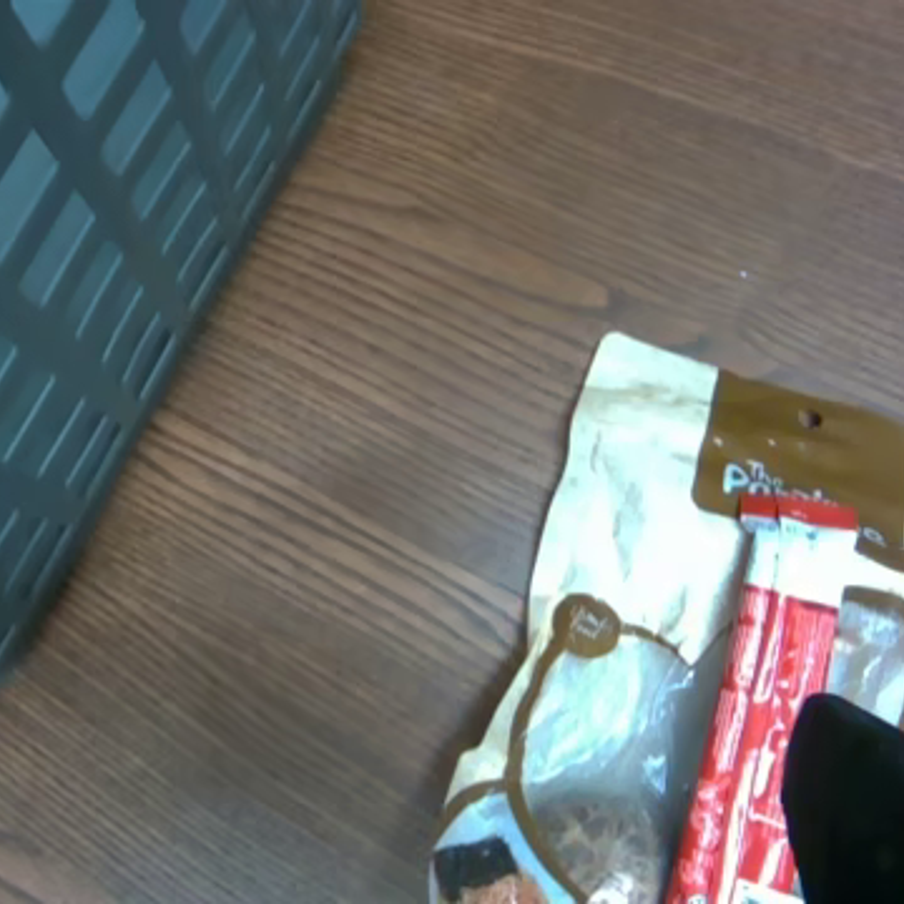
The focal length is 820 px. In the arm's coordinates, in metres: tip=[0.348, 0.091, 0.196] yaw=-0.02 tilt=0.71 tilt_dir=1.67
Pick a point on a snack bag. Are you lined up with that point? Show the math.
Snack bag: at (691, 435)
Going straight down, the gripper lands at: (391, 691)
Gap right in the image ~ 0.108 m
Gap up in the image ~ 0.090 m
Image right, in the arm's axes = (cos(yaw), sin(yaw)) = (cos(-0.02), sin(-0.02)) = (1.000, -0.020)
Image up, in the arm's axes = (-sin(yaw), cos(yaw)) = (0.020, 1.000)
Move = gap right * image right + gap up * image up = 0.108 * (1.000, -0.020) + 0.090 * (0.020, 1.000) = (0.110, 0.088) m
Target = tip + move = (0.348, 0.091) + (0.110, 0.088) = (0.458, 0.179) m
Length of the move = sqrt(0.110**2 + 0.088**2) = 0.141 m
Lined up (within 0.02 m)? 0.141 >= 0.02, so no
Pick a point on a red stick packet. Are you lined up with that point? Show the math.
Red stick packet: at (734, 862)
Going straight down, the gripper lands at: (391, 691)
Gap right in the image ~ 0.100 m
Gap up in the image ~ -0.045 m
Image right, in the arm's axes = (cos(yaw), sin(yaw)) = (cos(-0.02), sin(-0.02)) = (1.000, -0.020)
Image up, in the arm's axes = (-sin(yaw), cos(yaw)) = (0.020, 1.000)
Move = gap right * image right + gap up * image up = 0.100 * (1.000, -0.020) + (-0.045) * (0.020, 1.000) = (0.099, -0.047) m
Target = tip + move = (0.348, 0.091) + (0.099, -0.047) = (0.447, 0.044) m
Length of the move = sqrt(0.099**2 + (-0.047)**2) = 0.110 m
Lined up (within 0.02 m)? 0.110 >= 0.02, so no
